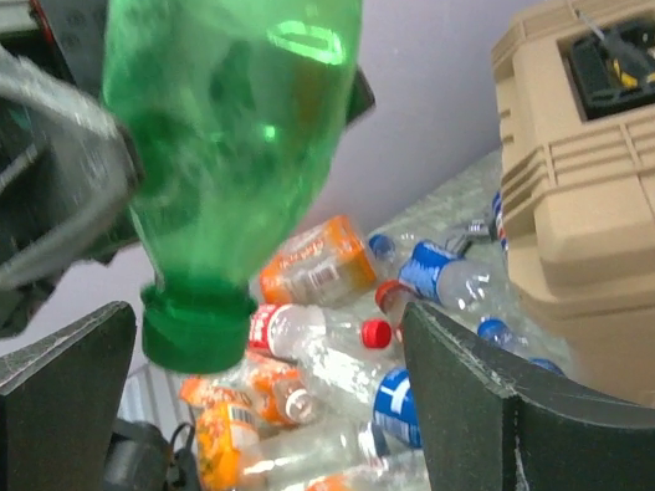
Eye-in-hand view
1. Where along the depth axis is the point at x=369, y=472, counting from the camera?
0.414 m
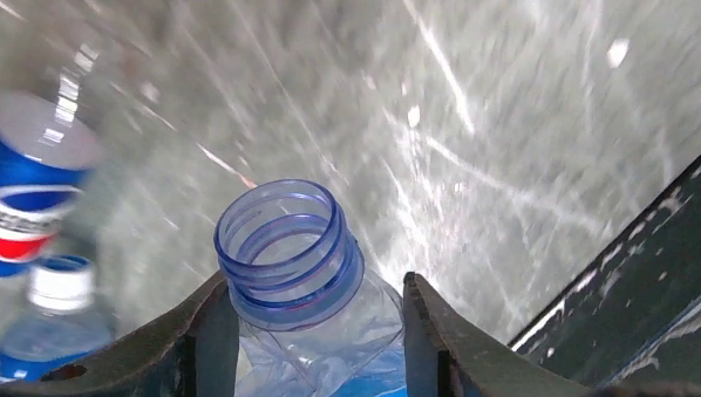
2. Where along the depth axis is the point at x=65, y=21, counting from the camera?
0.266 m
